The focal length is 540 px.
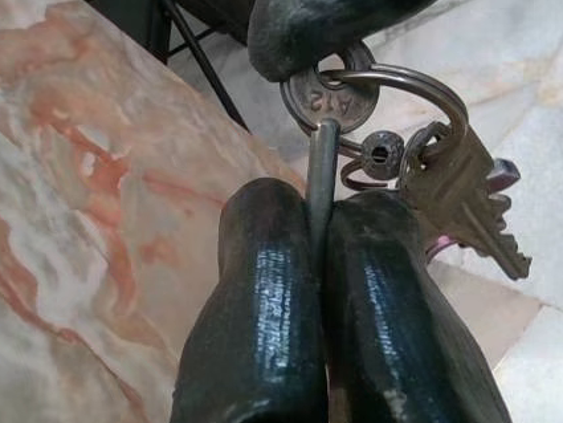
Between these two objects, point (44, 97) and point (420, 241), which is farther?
point (44, 97)

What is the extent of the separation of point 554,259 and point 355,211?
85.1 cm

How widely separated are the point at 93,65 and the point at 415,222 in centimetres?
45.7

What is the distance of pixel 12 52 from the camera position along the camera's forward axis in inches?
15.81

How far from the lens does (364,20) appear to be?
0.306ft

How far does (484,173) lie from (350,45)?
40 millimetres

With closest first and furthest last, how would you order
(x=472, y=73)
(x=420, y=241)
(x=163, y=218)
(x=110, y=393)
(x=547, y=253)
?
(x=420, y=241), (x=110, y=393), (x=163, y=218), (x=547, y=253), (x=472, y=73)

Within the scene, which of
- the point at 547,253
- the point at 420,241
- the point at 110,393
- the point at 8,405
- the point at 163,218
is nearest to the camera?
the point at 420,241

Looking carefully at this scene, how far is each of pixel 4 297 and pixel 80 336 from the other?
58mm

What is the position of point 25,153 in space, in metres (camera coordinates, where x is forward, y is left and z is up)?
(0.375, 0.181, 0.041)

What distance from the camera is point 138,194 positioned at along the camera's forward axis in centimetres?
46.4

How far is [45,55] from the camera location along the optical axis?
43.2cm

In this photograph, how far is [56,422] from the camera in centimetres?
31.9

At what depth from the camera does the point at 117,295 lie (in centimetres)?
39.8

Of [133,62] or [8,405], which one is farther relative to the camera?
[133,62]

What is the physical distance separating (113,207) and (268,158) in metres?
0.323

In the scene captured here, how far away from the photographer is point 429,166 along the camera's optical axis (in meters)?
0.108

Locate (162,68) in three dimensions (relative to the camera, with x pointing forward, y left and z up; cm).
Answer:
(58.4, 13.2, 15.8)

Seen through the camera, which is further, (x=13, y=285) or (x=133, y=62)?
(x=133, y=62)

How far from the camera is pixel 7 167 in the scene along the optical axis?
35.7 cm

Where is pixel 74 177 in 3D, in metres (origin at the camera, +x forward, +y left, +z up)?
(0.407, 0.158, 0.026)

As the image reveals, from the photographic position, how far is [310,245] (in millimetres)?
90

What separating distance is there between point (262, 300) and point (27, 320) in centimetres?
30.9
